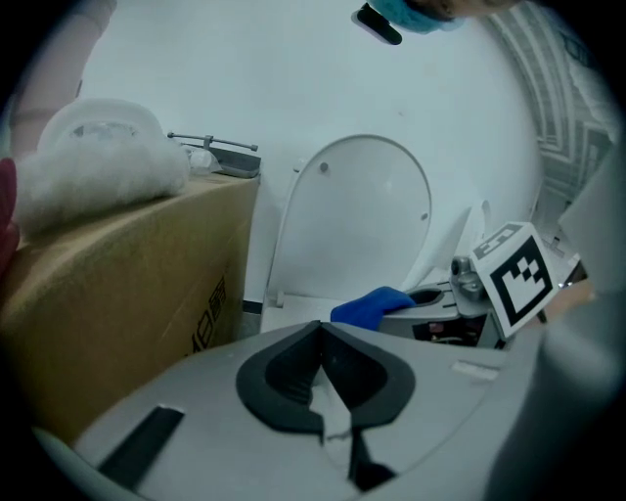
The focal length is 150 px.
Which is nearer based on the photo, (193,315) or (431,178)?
(193,315)

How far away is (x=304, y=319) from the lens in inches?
12.59

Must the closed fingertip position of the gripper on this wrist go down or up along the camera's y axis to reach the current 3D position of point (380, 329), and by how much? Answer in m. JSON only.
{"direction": "down", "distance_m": 0.035}

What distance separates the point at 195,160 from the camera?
0.231 meters

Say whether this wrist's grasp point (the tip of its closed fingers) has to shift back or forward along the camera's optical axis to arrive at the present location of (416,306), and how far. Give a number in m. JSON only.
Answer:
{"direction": "forward", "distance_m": 0.026}

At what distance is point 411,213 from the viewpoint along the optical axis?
0.315 m

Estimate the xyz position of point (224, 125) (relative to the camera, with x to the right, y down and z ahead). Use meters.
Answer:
(-0.290, -0.401, 0.347)

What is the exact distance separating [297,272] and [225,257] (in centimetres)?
16.5

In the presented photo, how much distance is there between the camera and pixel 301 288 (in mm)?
352

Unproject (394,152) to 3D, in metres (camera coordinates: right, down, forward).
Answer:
(0.166, -0.203, 0.251)

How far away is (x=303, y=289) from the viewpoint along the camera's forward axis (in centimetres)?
35.4

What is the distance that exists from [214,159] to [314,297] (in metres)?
0.413

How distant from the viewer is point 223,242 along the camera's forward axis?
266 mm

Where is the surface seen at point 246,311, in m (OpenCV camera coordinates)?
(-0.361, 0.330, 0.716)

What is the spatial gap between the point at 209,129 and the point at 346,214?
1.718 ft

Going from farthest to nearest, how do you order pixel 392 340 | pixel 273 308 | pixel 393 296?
pixel 273 308 → pixel 393 296 → pixel 392 340

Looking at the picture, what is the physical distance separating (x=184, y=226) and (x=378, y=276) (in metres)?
0.406

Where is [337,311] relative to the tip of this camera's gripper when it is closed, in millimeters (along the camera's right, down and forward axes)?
(23, 28, 74)

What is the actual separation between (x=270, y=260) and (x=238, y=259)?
0.189 metres

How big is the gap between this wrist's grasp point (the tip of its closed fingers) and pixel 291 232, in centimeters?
20.2

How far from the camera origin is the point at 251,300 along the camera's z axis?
68.9 centimetres

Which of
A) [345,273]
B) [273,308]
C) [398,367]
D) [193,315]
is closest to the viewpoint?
[398,367]

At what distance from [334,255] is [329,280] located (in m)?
0.068

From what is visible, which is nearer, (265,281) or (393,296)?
(393,296)

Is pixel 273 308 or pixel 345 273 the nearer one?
pixel 273 308

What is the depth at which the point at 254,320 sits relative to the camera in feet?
2.292

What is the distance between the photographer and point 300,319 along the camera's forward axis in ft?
1.038
